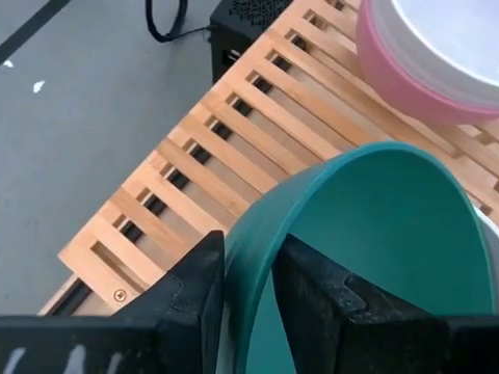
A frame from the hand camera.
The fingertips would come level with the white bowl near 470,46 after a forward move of 17 cm.
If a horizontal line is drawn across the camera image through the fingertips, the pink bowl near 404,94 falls above it.
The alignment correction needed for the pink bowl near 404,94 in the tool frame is 11 cm right and 4 cm up.
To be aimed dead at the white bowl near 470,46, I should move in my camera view up.
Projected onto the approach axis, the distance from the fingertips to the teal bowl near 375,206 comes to 5 cm.
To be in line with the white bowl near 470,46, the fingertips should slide 17 cm right.
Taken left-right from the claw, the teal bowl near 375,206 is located 6 cm right.
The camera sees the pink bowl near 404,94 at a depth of 22 cm.
